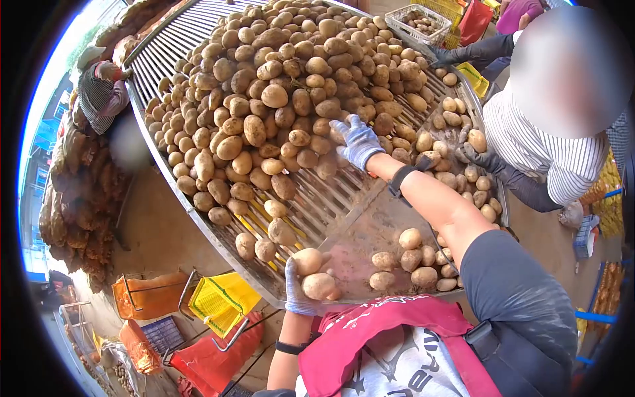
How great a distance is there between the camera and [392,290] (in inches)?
20.28

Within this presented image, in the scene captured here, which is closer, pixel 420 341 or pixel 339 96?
pixel 420 341

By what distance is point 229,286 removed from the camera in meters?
0.661

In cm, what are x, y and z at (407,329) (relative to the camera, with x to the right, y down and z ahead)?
(9.5, 16.1, 19.9)

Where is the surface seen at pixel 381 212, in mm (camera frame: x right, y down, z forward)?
(144, 39, 547)

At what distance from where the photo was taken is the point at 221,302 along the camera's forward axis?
0.717m

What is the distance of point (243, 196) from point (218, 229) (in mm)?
151

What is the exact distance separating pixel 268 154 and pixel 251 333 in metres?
1.226

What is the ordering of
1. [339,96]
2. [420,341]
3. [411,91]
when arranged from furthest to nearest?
[411,91], [339,96], [420,341]

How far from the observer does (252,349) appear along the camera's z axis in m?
1.054

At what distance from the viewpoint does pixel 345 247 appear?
0.530 meters

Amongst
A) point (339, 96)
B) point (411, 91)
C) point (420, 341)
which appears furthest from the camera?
point (411, 91)

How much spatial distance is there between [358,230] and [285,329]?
31.1cm

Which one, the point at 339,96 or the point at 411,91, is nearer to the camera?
the point at 339,96

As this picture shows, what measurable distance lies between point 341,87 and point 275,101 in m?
0.186

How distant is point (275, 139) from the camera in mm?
534

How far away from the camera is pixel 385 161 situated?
0.391 meters

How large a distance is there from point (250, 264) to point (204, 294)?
398 millimetres

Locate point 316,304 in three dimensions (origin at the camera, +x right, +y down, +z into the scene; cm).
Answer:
(-2.6, 21.8, 37.5)

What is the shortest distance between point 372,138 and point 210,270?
1.530 metres

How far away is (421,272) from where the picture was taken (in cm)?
47.5

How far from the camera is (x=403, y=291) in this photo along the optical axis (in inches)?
20.27
